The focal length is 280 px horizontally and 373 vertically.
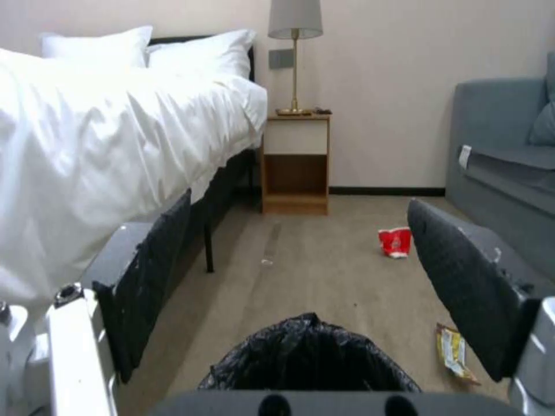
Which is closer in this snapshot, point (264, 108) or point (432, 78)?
point (264, 108)

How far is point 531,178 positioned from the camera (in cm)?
111.4

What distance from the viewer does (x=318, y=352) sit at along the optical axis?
40.6 cm

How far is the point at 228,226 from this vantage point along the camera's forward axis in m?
1.588

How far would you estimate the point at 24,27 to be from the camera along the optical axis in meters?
2.117

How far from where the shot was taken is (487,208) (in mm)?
1414

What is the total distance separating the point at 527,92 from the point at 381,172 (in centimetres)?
86.8

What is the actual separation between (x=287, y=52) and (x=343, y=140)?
1.950 feet

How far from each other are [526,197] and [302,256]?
93.0cm

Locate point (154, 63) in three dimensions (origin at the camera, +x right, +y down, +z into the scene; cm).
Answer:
(-80.6, -70.9, 184.9)

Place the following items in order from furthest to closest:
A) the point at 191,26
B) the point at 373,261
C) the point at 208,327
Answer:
1. the point at 191,26
2. the point at 373,261
3. the point at 208,327

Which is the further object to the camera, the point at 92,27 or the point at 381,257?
the point at 92,27

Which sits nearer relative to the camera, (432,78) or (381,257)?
(381,257)

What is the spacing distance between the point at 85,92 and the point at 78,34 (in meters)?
2.194

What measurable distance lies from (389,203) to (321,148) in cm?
59.5

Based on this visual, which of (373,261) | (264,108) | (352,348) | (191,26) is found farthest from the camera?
(191,26)

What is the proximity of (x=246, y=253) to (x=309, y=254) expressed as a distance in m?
0.289

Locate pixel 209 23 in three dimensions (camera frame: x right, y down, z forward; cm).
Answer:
(-46.3, -94.5, 193.1)

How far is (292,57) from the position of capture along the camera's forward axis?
1.928 m

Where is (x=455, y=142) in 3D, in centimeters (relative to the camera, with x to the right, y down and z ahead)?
(114.8, -31.3, 180.4)

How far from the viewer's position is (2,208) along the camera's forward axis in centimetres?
29.4

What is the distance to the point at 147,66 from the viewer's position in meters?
1.919

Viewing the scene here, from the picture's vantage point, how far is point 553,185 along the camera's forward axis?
1.011 metres
